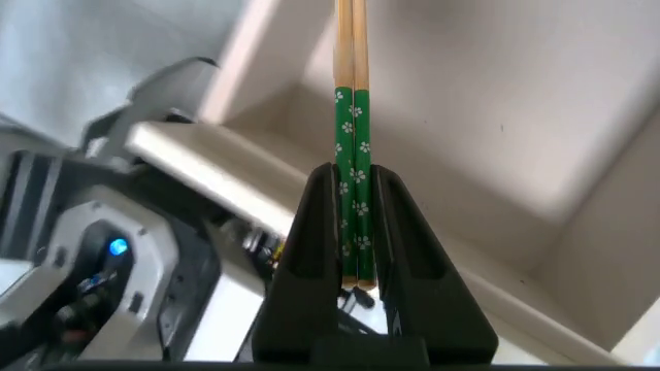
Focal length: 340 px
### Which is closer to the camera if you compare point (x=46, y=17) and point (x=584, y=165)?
Point (x=584, y=165)

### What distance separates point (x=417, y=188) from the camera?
0.377 m

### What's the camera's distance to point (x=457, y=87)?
0.345 m

